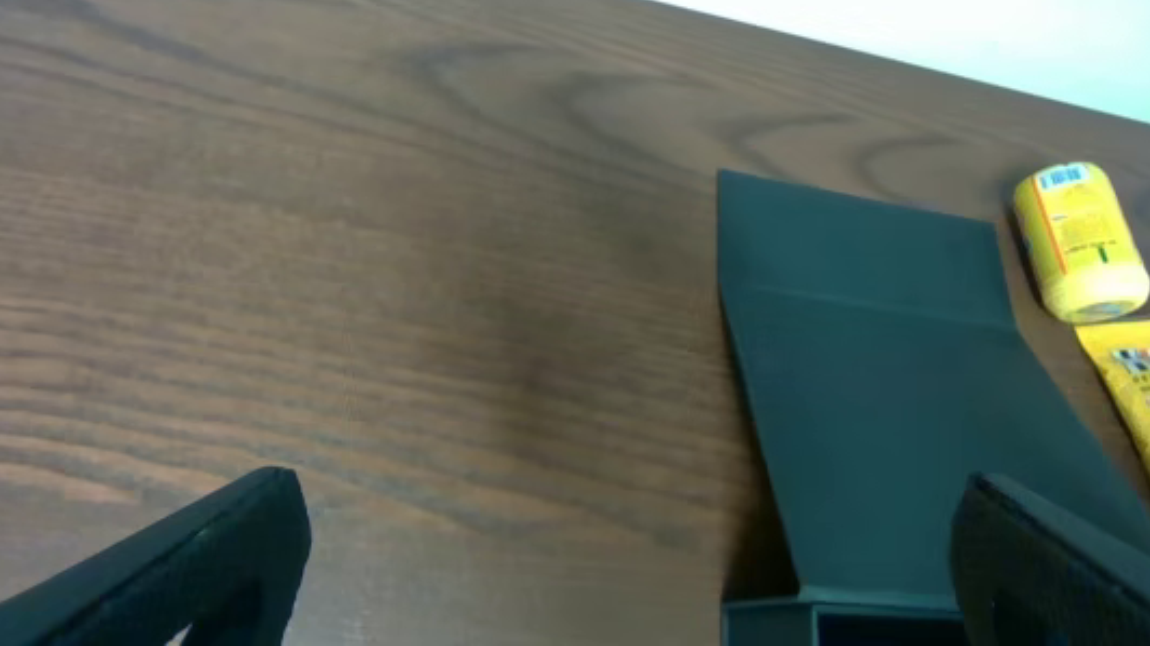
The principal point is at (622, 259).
- Identify the yellow roll and give its position relative to the camera as x, y, z in centimetres, using the axes x right, y down, z forward.
= 28.1, -0.5, 42.8
